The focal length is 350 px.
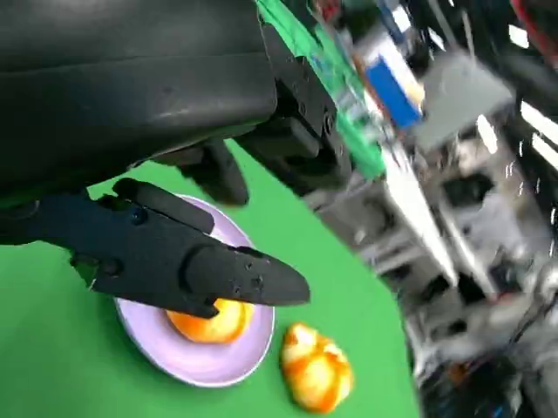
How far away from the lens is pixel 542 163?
12.662 ft

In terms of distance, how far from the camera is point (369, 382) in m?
0.52

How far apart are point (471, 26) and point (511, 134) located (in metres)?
1.40

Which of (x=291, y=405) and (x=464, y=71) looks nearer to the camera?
(x=291, y=405)

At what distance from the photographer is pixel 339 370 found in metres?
0.40

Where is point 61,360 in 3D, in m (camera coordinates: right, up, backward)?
(-0.152, -0.103, -0.232)

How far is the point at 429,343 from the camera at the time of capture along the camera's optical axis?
7.200 feet

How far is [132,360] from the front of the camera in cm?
26.9

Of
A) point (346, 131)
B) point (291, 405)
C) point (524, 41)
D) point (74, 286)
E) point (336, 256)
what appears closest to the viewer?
point (74, 286)

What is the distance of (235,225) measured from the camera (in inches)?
16.83

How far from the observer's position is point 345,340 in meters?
0.53

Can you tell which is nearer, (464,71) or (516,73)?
(464,71)

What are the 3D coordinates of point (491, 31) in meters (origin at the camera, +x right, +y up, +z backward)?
(2.475, 2.142, -4.046)

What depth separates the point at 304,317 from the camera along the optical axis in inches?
18.89

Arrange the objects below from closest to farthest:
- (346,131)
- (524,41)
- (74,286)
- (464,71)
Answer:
(74,286), (346,131), (464,71), (524,41)

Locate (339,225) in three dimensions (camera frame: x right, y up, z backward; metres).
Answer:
(0.369, -0.104, -2.275)

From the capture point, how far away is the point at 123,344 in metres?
0.27

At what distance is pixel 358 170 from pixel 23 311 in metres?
0.96

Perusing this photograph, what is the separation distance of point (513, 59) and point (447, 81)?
3532 millimetres

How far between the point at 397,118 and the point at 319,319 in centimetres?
79.7

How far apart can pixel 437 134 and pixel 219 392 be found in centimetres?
130.5

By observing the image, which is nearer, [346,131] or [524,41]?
[346,131]

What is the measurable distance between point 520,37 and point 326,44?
385.1 cm
